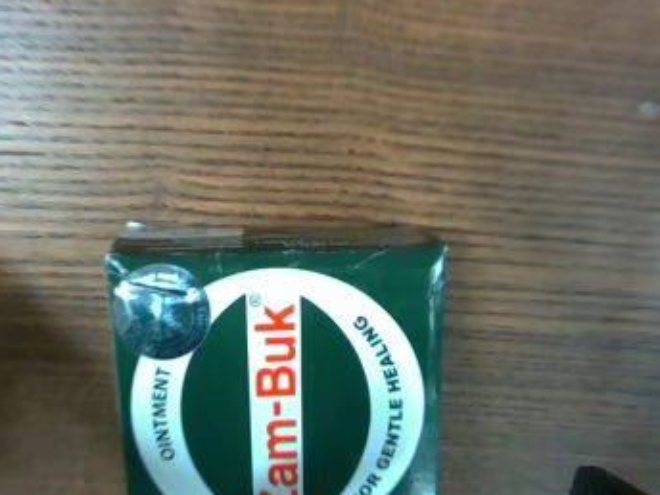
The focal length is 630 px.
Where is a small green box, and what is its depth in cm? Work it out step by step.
Location: (279, 325)
Endpoints: (120, 392), (439, 390)
Apparent size = √((439 − 120)² + (392 − 390)²) = 319 px
Physical size ≈ 6.0 cm
Distance from the camera = focal length × physical size / apparent size = 630 × 6.0 / 319 = 11.8 cm
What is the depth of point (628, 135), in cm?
13.2
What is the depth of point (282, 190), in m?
0.134
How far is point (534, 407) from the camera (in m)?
0.147
